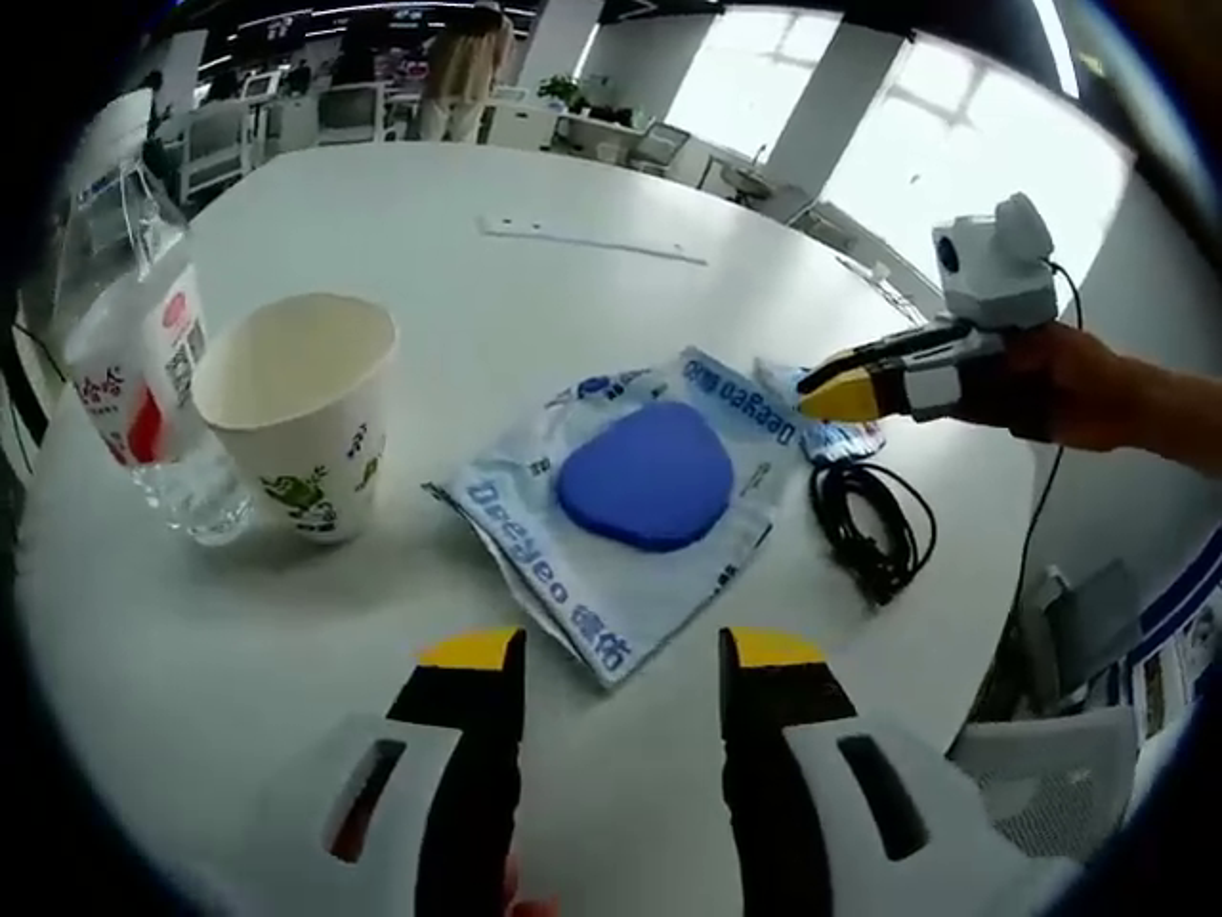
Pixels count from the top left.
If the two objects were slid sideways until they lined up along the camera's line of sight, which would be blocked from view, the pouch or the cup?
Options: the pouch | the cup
the pouch
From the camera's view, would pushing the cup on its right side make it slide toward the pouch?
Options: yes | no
no
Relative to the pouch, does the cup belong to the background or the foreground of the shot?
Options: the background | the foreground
the foreground
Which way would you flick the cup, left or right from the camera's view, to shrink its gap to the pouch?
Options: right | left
right
